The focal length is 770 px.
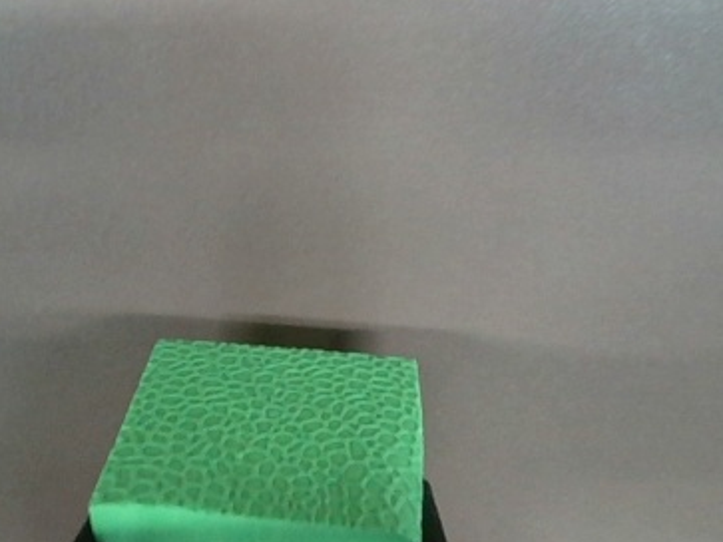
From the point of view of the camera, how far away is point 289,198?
19.1cm

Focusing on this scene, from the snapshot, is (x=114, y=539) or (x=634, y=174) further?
(x=634, y=174)

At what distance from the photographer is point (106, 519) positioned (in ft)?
0.41

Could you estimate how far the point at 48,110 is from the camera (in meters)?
0.18

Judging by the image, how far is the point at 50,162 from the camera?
188 millimetres

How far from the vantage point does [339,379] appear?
16.1 centimetres

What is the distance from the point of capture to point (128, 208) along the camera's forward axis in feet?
0.63

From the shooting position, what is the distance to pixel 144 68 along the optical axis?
0.594ft

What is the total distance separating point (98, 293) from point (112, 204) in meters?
0.03

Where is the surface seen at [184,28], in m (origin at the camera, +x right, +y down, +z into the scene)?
(-0.042, -0.057, 0.178)

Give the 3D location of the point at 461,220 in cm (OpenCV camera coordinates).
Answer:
(2.5, -1.3, 19.4)

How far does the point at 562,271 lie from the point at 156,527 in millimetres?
119

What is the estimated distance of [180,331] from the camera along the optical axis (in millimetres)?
202

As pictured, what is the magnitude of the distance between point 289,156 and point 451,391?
7.6 cm

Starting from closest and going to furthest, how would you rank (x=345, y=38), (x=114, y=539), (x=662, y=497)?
1. (x=114, y=539)
2. (x=345, y=38)
3. (x=662, y=497)

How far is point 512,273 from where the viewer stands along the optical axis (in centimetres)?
19.9

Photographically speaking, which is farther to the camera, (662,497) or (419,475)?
(662,497)

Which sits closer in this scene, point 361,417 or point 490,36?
point 361,417

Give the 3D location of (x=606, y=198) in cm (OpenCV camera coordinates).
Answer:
(6.0, -1.8, 19.3)

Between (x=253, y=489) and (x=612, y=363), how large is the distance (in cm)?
11.5

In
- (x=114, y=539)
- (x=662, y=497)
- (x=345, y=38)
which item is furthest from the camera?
(x=662, y=497)

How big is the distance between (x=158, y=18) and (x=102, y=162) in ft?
0.12

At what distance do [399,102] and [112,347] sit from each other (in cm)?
9.9
